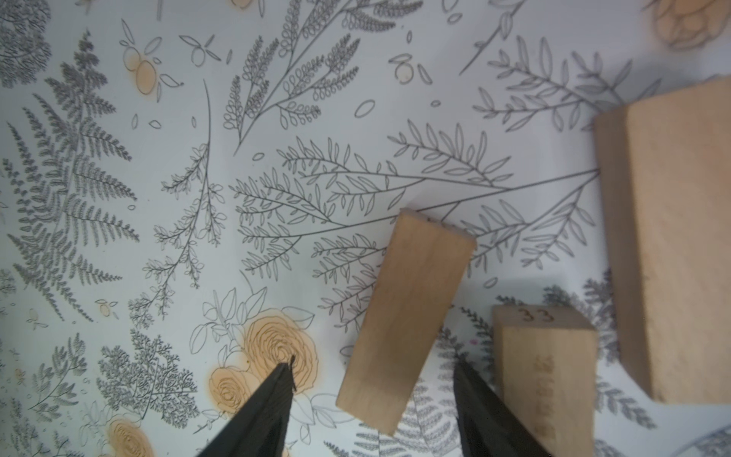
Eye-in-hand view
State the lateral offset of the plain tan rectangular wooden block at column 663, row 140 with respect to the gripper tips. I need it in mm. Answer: right: 70
